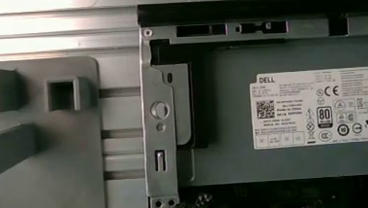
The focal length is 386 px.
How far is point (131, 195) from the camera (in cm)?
37.2
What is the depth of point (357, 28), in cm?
21.2
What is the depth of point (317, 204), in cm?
35.7
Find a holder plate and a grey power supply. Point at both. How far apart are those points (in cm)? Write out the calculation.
Holder plate: pixel (76, 162), depth ≈ 36.7 cm
Grey power supply: pixel (295, 113), depth ≈ 21.9 cm
Difference across the image ≈ 17.2 cm
Depth difference = 36.7 - 21.9 = 14.8 cm
Total distance = sqrt(difference across the image^2 + depth difference^2) = sqrt(17.2^2 + 14.8^2) = 22.7 cm
